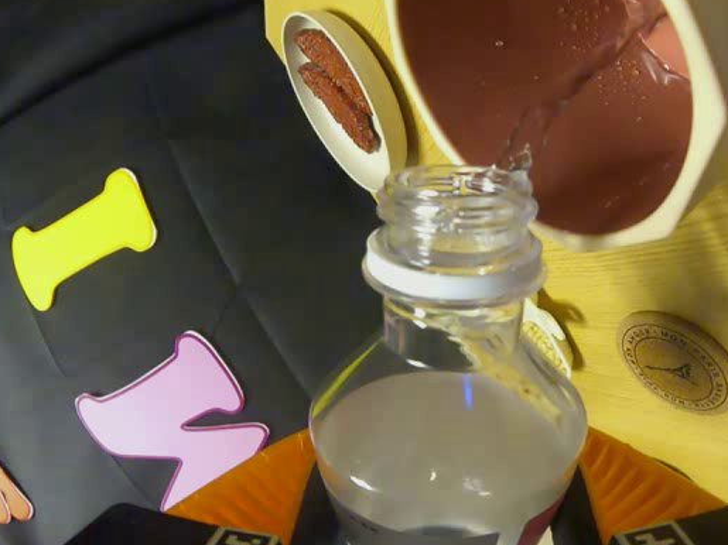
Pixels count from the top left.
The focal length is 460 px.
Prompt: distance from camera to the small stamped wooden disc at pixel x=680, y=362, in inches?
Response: 8.9 in, roughly.

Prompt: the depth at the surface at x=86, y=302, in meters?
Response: 0.688 m.

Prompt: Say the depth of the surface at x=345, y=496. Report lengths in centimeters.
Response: 9.2 cm or so.

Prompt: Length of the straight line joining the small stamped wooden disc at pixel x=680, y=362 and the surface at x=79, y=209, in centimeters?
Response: Close to 87.3 cm.

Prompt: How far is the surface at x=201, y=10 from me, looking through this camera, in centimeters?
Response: I'd estimate 75.9 cm.

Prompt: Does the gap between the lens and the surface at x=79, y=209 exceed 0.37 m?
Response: yes

